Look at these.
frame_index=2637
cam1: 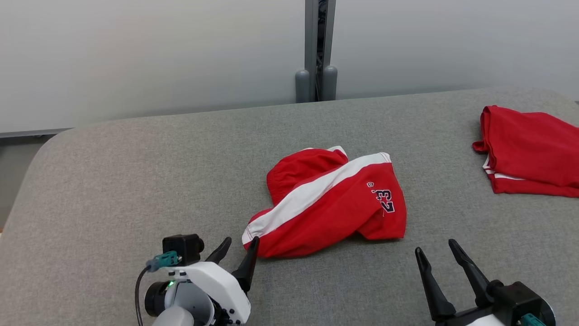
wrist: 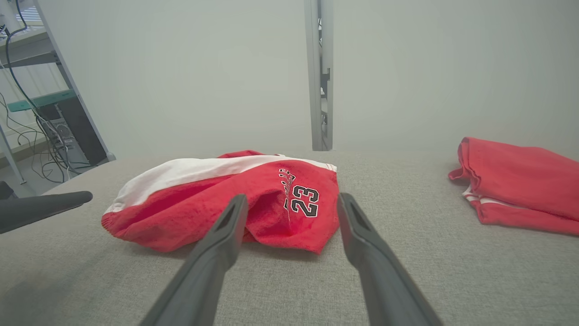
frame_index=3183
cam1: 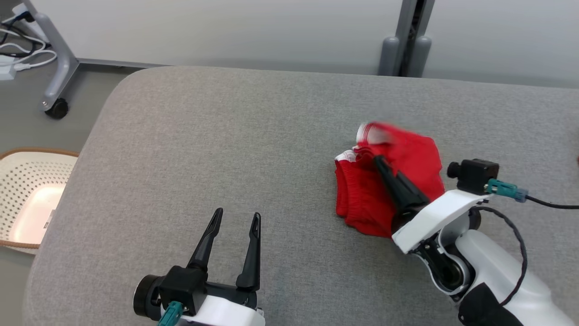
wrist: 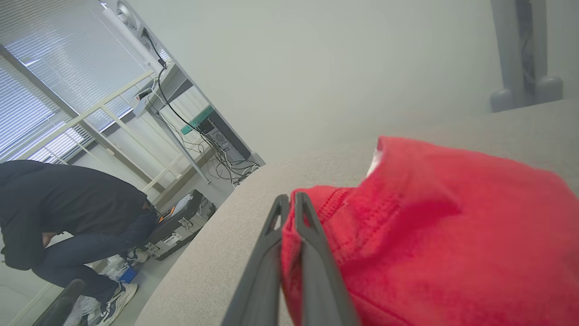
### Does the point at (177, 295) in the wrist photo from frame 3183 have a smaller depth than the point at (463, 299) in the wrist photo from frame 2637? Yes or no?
No.

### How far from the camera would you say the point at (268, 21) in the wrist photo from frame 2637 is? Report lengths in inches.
~25.2 inches.

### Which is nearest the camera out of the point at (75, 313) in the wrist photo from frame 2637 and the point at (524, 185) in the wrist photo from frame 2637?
The point at (75, 313) in the wrist photo from frame 2637.

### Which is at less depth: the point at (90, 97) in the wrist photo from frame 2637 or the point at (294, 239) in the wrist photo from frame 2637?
The point at (294, 239) in the wrist photo from frame 2637.

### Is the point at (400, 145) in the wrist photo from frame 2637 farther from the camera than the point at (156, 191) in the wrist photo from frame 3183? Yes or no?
No.

